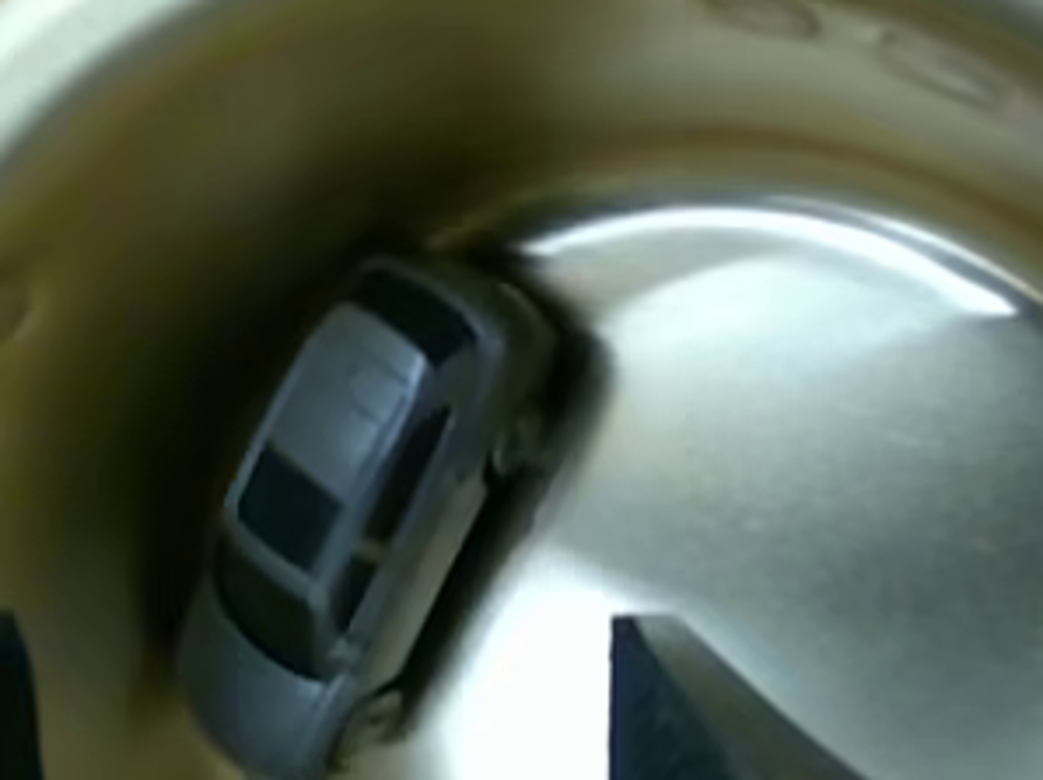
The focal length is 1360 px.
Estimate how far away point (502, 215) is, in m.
0.16
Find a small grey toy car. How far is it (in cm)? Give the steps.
Pixel: (404, 414)
Endpoints: (233, 758), (483, 273)
Apparent span = sqrt((483 - 233)^2 + (758 - 273)^2) = 546 px
Real span ≈ 6.5 cm
Depth = focal length * real span / apparent span = 1360 * 6.5 / 546 = 16.2 cm
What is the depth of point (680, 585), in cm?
15.7
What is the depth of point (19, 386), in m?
0.14
